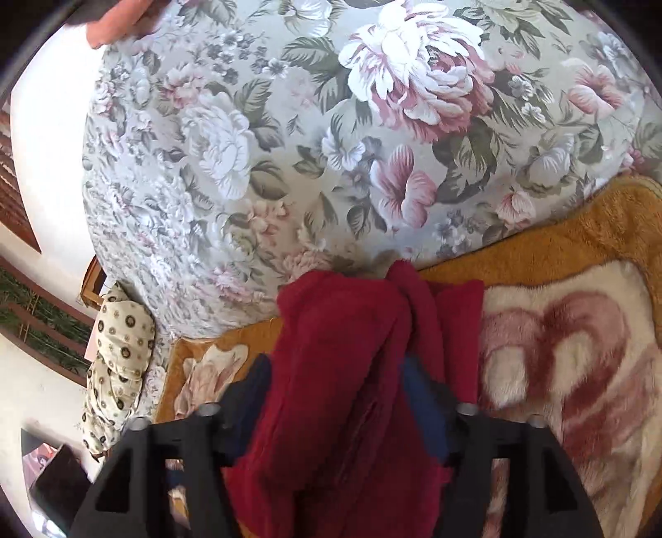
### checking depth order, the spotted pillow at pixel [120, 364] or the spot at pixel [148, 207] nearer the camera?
The spot at pixel [148, 207].

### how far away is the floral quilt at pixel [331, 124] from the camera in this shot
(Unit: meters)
Approx. 0.183 meters.

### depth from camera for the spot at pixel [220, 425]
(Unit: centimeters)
Approx. 7.0 centimeters.

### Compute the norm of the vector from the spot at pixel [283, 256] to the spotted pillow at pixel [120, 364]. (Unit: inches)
Approx. 26.1 inches.

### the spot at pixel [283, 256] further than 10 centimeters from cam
Yes.

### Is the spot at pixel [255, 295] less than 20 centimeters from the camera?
No.

